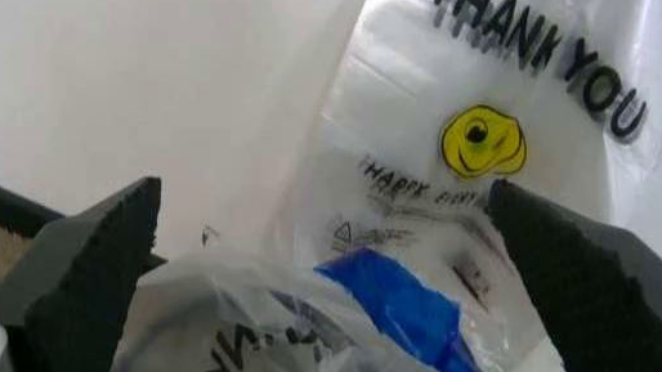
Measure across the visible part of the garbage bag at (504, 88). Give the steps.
Physical size ≈ 27.5 cm
Edges: (361, 12), (652, 167)
Size in pixels = √((652 - 361)² + (167 - 12)²) = 330 px
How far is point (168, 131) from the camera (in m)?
0.434
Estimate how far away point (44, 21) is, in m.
0.389
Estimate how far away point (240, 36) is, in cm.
38.6
